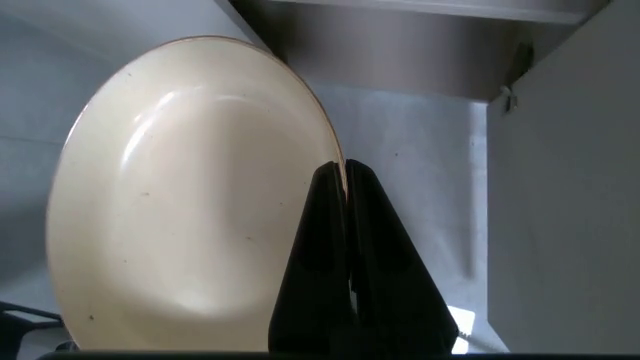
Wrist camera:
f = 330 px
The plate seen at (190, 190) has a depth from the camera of 16.3 centimeters.
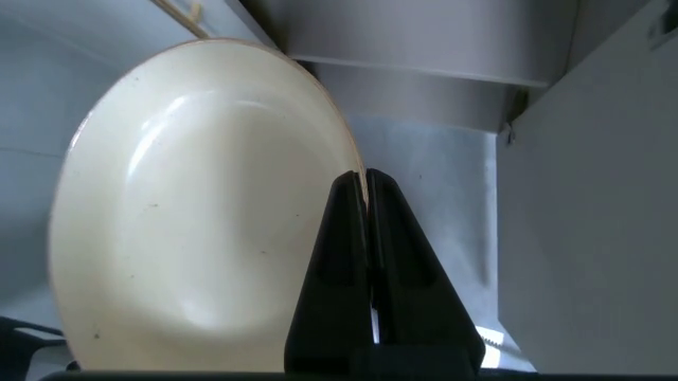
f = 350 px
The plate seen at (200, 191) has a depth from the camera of 17.6 centimeters.
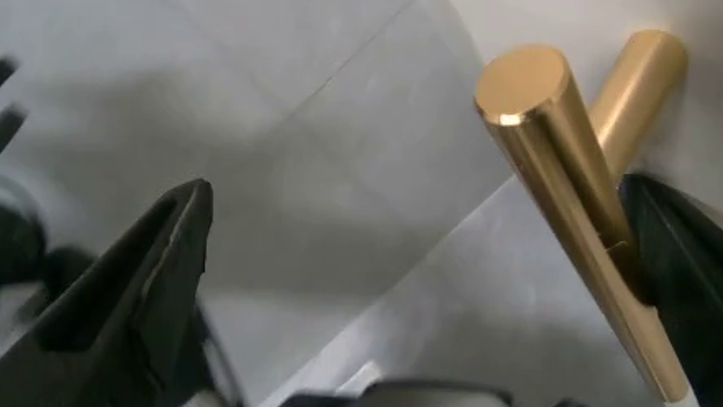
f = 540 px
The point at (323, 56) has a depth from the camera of 60.6 centimeters.
